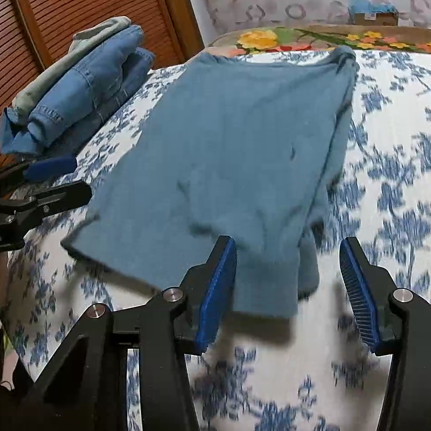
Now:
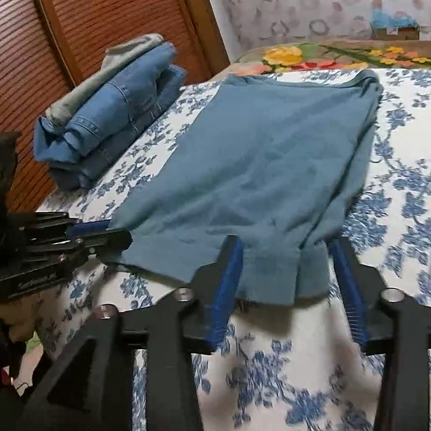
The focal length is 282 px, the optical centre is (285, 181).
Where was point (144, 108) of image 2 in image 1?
[109, 94]
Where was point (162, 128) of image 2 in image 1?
[127, 114]
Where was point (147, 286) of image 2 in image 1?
[107, 287]
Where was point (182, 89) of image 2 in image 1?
[150, 73]
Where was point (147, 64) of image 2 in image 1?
[112, 48]
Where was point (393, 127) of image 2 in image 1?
[368, 110]
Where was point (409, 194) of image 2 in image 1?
[385, 184]
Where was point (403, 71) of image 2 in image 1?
[380, 53]
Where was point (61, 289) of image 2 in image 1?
[27, 288]
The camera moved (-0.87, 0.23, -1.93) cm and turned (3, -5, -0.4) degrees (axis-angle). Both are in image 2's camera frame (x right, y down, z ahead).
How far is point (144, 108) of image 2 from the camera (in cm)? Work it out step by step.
Same point in image 1: (109, 94)
Lens distortion: too large to triangulate
Depth ~ 38.2 cm
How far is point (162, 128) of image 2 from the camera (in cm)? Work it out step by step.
Same point in image 1: (127, 114)
Lens distortion: too large to triangulate
Depth ~ 39.3 cm
